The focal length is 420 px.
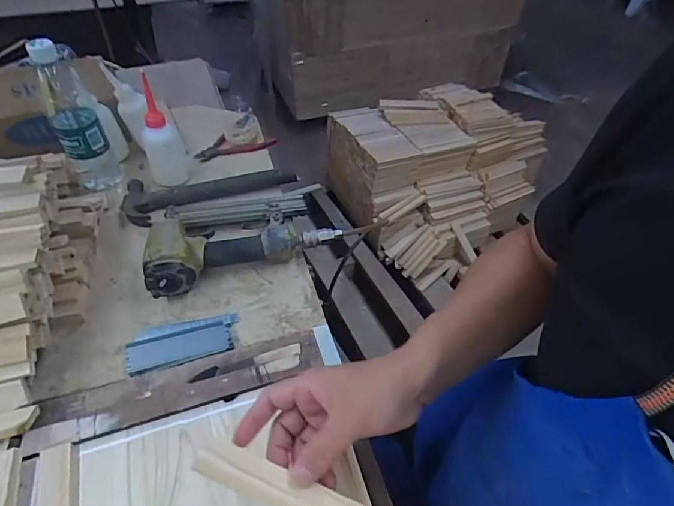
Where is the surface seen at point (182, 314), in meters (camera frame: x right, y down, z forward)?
(-0.200, 0.080, 0.551)

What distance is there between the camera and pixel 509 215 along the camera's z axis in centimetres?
144.8

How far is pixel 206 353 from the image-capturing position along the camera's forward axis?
0.507 m

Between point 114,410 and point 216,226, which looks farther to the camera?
point 216,226

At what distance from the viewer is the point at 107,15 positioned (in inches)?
46.84

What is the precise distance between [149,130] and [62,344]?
0.334 m

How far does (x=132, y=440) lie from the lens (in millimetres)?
431

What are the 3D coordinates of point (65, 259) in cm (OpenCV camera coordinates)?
(-34.6, 0.8, 54.2)

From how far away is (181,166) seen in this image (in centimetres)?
70.2

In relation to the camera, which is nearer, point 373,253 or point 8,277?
point 8,277

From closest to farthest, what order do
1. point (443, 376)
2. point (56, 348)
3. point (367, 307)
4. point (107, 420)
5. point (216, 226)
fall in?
point (443, 376) < point (107, 420) < point (56, 348) < point (216, 226) < point (367, 307)

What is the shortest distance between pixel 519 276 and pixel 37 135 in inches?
30.27

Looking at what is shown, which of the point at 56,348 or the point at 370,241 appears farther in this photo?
the point at 370,241

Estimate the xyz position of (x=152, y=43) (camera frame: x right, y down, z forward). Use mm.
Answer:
(-911, -1032, 2091)

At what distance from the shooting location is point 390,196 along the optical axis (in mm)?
1351

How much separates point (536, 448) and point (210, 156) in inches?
26.65

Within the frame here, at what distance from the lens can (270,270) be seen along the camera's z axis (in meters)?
0.606

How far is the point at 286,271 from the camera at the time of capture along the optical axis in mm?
611

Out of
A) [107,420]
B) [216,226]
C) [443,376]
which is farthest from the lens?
[216,226]

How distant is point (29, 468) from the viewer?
0.406 m

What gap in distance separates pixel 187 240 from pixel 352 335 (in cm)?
71.8

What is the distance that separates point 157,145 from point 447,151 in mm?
942

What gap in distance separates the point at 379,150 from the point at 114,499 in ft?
3.664
